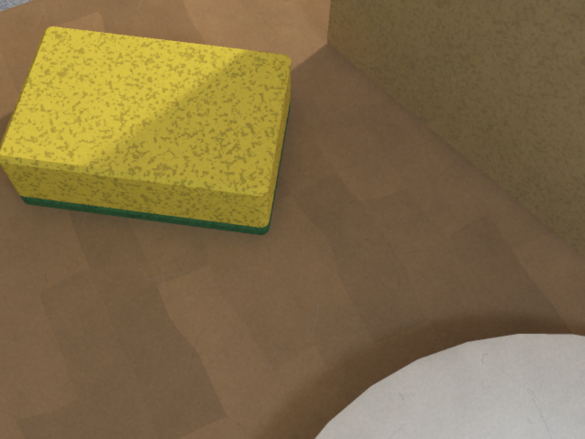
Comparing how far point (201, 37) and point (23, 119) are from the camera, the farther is point (201, 37).
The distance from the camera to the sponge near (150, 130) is 0.286 m.
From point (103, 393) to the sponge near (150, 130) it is 0.101 m.
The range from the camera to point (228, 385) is 0.277 m.
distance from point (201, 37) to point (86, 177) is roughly 0.107 m
